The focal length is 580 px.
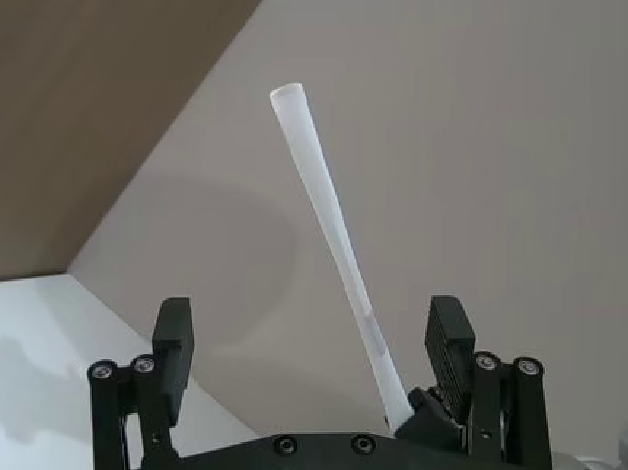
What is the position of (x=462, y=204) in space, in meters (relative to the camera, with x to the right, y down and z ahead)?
(0.168, -0.035, 0.657)

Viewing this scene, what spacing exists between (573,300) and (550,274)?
37 millimetres

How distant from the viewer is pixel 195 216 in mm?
764

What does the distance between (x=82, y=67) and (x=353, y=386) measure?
1.606 feet

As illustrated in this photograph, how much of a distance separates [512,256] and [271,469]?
0.572m

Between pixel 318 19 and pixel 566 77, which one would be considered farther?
pixel 318 19

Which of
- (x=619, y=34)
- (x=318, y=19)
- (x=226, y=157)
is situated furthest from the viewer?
(x=226, y=157)

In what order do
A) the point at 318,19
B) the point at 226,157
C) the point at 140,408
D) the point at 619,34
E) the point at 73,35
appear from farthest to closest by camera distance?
the point at 226,157
the point at 318,19
the point at 619,34
the point at 73,35
the point at 140,408

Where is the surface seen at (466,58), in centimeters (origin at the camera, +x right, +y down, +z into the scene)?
(17.1, -19.7, 63.5)

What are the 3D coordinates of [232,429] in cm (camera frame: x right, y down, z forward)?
(-10.6, 25.2, 75.4)

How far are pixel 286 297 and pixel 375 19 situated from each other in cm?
36.0

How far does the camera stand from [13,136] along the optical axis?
508 mm

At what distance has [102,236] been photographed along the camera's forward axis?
79.8 cm

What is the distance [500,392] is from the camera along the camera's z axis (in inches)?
6.17

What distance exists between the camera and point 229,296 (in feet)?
2.524

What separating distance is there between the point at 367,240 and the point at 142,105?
31.4 centimetres

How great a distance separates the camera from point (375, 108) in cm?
67.0

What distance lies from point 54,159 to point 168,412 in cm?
50.8

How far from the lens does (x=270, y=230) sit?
29.15 inches

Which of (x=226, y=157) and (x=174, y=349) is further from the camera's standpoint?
(x=226, y=157)

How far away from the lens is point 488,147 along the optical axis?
64.1cm

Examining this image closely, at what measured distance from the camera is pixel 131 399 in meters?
0.156

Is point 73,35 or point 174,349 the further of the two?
point 73,35
